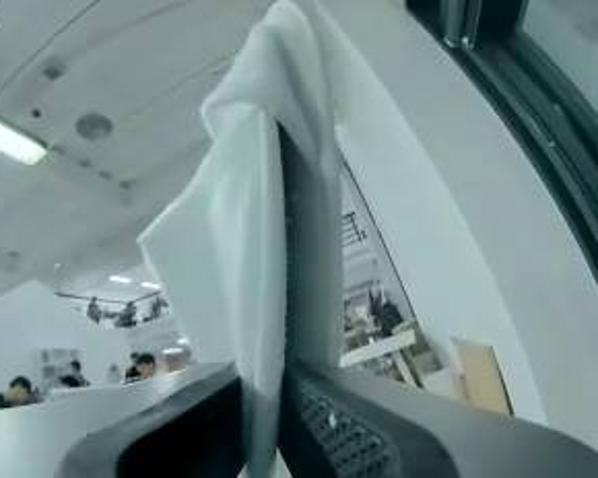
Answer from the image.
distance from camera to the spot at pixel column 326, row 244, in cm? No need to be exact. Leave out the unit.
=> 11
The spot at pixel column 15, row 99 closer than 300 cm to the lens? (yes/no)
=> yes
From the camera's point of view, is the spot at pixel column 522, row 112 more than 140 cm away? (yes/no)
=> no
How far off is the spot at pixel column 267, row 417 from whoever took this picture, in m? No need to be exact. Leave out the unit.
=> 0.10
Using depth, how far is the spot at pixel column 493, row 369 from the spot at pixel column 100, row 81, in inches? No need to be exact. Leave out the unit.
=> 94
